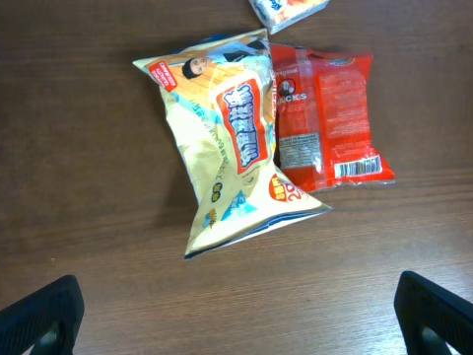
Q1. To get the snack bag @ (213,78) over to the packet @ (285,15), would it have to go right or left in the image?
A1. right

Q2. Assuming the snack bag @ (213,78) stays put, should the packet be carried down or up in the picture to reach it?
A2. down

